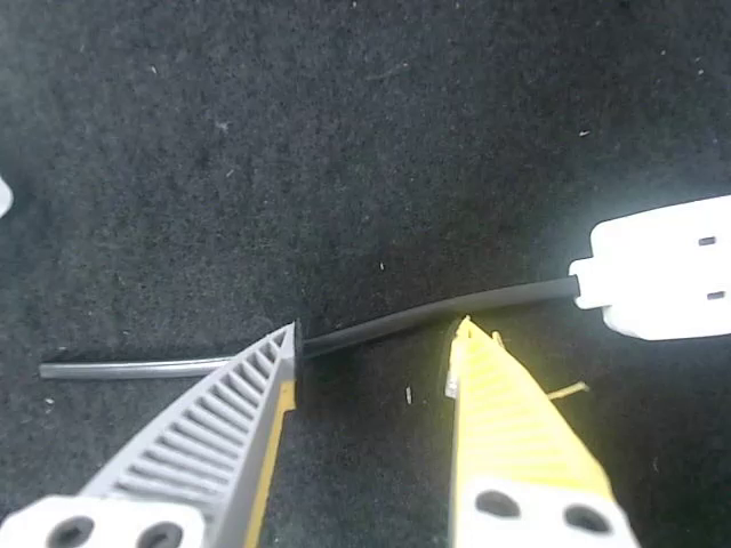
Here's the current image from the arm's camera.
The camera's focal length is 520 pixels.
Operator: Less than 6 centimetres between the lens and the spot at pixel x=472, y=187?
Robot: No.
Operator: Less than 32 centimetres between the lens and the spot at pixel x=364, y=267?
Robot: Yes.
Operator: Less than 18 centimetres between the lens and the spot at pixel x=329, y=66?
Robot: Yes.
